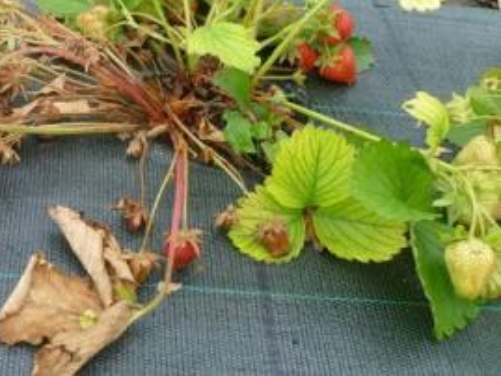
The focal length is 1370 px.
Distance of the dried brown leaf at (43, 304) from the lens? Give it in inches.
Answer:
I'd estimate 30.2 in.
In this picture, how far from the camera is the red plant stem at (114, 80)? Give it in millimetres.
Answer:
The red plant stem at (114, 80) sits about 880 mm away.
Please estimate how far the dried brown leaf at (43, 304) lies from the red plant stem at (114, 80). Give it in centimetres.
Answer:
Around 17.5 cm.
